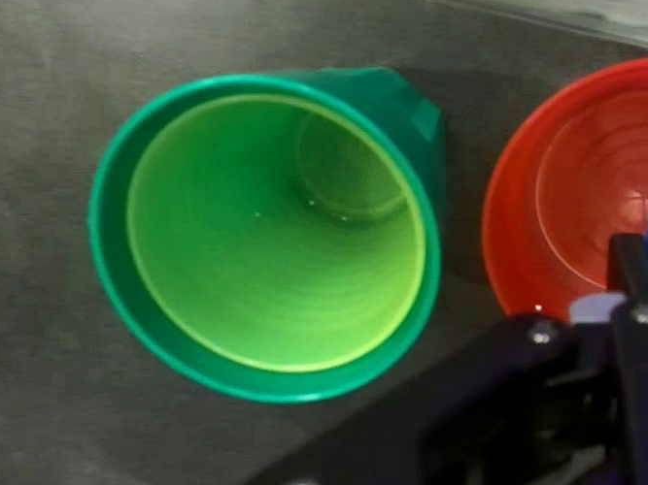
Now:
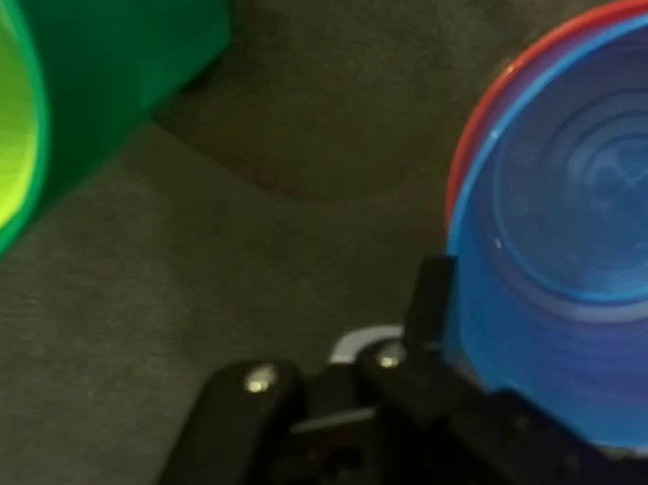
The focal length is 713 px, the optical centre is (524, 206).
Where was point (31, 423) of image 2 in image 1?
out of view
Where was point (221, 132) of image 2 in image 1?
hidden
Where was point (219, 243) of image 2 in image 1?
[440, 328]
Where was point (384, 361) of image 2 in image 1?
on the gripper
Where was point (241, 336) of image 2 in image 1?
hidden
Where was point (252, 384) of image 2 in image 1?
on the gripper
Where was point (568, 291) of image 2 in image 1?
out of view
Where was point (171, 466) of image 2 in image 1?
on the gripper
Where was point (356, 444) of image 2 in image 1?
on the gripper
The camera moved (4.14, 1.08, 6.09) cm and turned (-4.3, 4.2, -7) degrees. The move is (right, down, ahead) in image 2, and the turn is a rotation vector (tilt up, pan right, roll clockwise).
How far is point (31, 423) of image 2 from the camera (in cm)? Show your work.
Match in image 1: out of view, so can't triangulate
Estimated depth ≈ 27.5 cm
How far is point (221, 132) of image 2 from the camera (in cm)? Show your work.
Match in image 1: hidden, so can't triangulate
Estimated depth ≈ 23.1 cm
